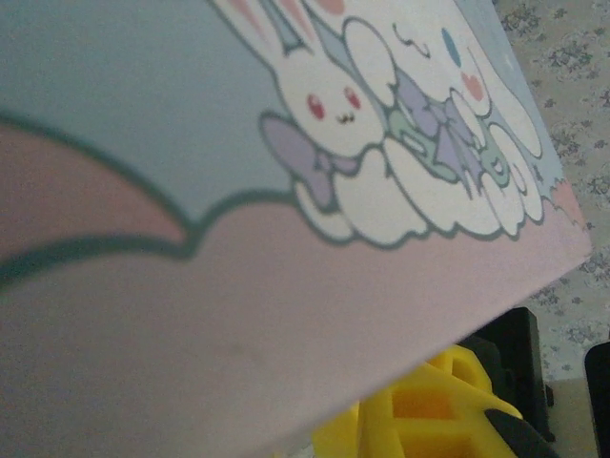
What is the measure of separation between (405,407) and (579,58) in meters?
0.614

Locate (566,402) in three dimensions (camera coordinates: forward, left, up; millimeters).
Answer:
(145, -101, -68)

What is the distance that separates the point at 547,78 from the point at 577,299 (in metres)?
0.328

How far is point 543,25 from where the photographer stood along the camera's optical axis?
515 millimetres

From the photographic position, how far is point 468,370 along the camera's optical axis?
0.421ft

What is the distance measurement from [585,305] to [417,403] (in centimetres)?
63.5

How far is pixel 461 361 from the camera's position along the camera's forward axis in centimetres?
12.9

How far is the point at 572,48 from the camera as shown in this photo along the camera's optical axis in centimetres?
50.2

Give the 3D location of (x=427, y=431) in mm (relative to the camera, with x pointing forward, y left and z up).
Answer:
(57, -18, -31)

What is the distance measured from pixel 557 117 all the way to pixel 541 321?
314 mm

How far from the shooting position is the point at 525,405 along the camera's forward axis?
0.136 metres

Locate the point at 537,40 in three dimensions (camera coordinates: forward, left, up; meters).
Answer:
(0.522, -0.321, 0.267)

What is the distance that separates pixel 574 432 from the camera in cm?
13.9

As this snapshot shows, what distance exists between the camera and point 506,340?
15.1 centimetres

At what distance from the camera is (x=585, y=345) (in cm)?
56.7

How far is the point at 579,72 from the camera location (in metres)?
0.502
